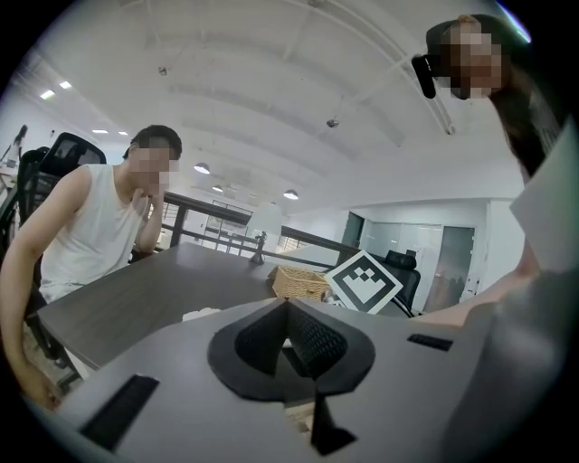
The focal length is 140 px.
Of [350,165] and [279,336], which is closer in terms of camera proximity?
[279,336]

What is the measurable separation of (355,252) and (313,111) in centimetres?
298.4

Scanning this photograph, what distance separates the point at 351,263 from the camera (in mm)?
142

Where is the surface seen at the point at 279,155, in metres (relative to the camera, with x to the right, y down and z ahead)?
(-0.268, -2.422, 4.049)

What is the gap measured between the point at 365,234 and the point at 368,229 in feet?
0.841

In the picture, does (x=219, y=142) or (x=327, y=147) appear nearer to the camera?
(x=327, y=147)

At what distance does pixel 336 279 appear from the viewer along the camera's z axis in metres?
0.133

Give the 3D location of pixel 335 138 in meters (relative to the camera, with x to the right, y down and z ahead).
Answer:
(1.200, -2.340, 2.959)

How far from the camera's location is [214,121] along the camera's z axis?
116.34 inches

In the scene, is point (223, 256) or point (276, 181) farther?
point (276, 181)

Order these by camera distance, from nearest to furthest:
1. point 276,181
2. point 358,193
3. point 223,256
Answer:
point 223,256 < point 358,193 < point 276,181

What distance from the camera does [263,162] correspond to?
4507 mm

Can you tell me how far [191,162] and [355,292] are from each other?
20.184 ft

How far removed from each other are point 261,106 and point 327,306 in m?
3.848

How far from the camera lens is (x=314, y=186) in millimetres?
5239

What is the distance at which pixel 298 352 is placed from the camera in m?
0.083

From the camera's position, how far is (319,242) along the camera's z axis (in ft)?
3.727

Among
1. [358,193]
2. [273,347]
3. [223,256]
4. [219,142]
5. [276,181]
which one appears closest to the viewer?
[273,347]

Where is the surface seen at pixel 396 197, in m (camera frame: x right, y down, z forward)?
(2.193, -0.683, 2.283)

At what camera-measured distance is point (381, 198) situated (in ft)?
8.586

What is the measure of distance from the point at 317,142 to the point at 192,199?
3.532 m

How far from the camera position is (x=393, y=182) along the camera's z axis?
235.3 centimetres

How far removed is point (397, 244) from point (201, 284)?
194.78 inches
